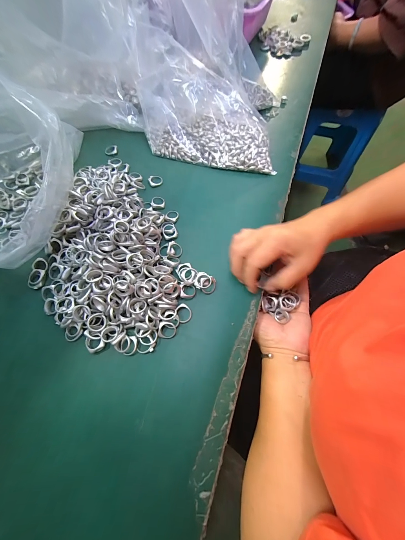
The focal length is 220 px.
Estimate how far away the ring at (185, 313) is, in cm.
27.9
